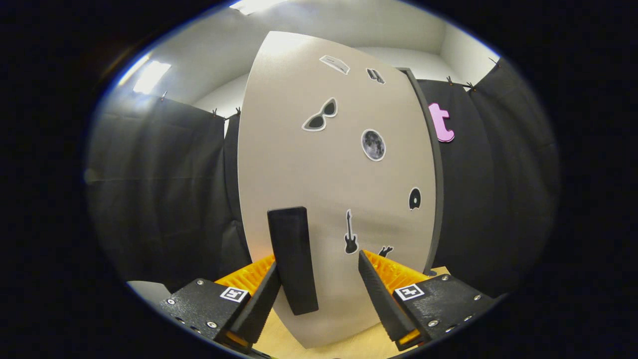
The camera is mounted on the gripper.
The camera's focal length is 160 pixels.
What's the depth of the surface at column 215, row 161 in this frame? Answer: approximately 1.01 meters
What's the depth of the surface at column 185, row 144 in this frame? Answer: approximately 0.77 meters
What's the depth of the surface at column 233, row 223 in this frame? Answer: approximately 1.04 meters
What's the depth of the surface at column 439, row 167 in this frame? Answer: approximately 0.29 meters
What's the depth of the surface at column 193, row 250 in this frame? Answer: approximately 0.70 meters
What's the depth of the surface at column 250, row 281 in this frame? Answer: approximately 0.09 meters
